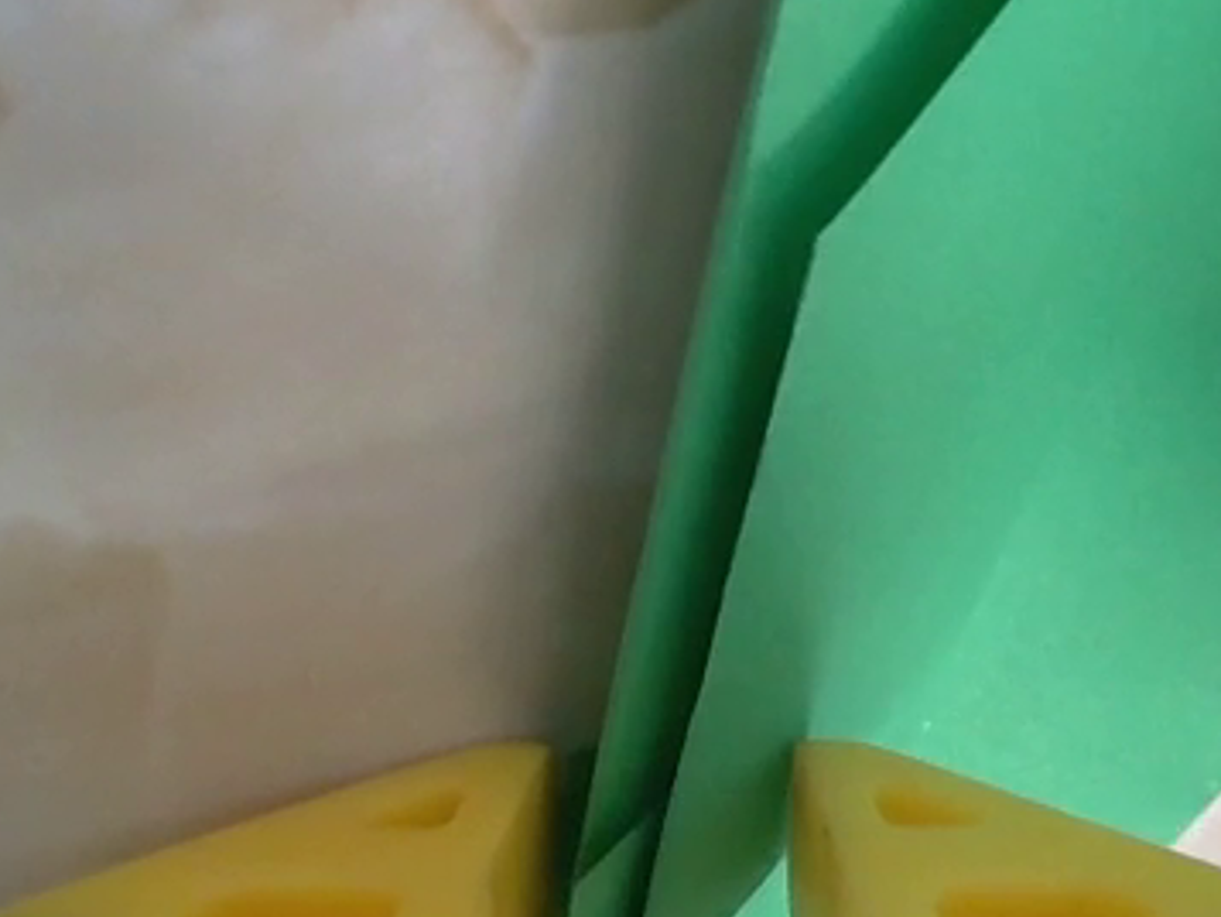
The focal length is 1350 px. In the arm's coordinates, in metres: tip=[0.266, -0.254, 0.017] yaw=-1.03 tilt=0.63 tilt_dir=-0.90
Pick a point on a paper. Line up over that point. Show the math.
Paper: at (1130, 265)
Where the gripper would land: (673, 800)
Offset right in the picture ≈ 0.040 m
Offset up in the picture ≈ 0.032 m
Picture right, in the arm's axes = (cos(yaw), sin(yaw)) = (cos(-1.03), sin(-1.03)) = (0.515, -0.857)
Picture up, in the arm's axes = (-sin(yaw), cos(yaw)) = (0.857, 0.515)
Move = offset right * picture right + offset up * picture up = 0.040 * (0.515, -0.857) + 0.032 * (0.857, 0.515) = (0.048, -0.018) m
Target = tip + move = (0.266, -0.254) + (0.048, -0.018) = (0.314, -0.272) m
Distance to move = sqrt(0.048^2 + (-0.018)^2) = 0.051 m
Already lined up (within 0.02 m)? 0.051 >= 0.02, so no
